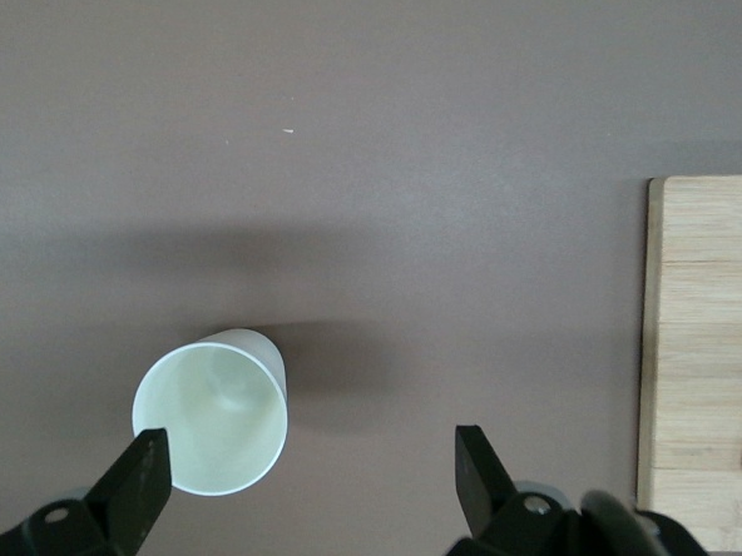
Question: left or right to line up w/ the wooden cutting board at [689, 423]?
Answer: right

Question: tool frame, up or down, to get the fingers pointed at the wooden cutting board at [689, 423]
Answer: down

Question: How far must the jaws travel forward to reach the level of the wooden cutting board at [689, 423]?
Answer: 0.127 meters

